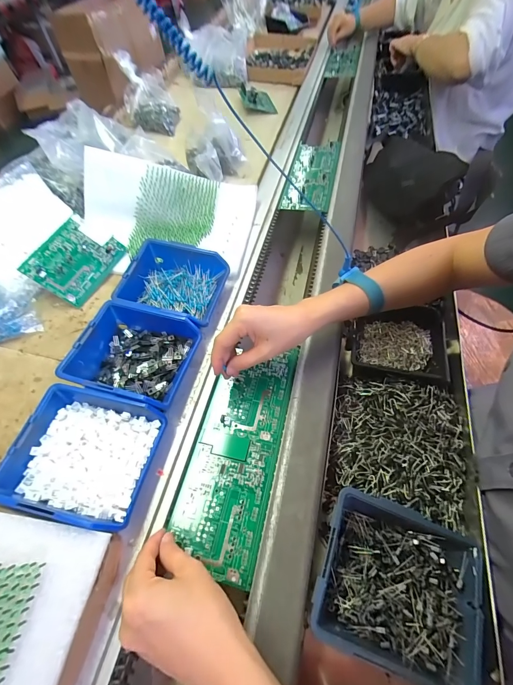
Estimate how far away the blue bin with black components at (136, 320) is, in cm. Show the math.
Endpoints: (79, 335), (187, 369)
Physical size ≈ 13.9 cm
Size in pixels = √((187 - 79)² + (369 - 335)²) = 113 px
Focal length ≈ 310 px
Distance = focal length × physical size / size in pixels = 310 × 13.9 / 113 = 38.1 cm
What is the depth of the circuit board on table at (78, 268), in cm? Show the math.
Endpoints: (113, 238), (66, 301)
Physical size ≈ 12.5 cm
Size in pixels = √((113 - 66)² + (301 - 238)²) = 79 px
Distance = focal length × physical size / size in pixels = 310 × 12.5 / 79 = 49.1 cm
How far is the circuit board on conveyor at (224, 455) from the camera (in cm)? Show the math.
Endpoints: (296, 348), (246, 592)
Physical size ≈ 28.7 cm
Size in pixels = √((296 - 246)² + (592 - 348)²) = 249 px
Distance = focal length × physical size / size in pixels = 310 × 28.7 / 249 = 35.7 cm
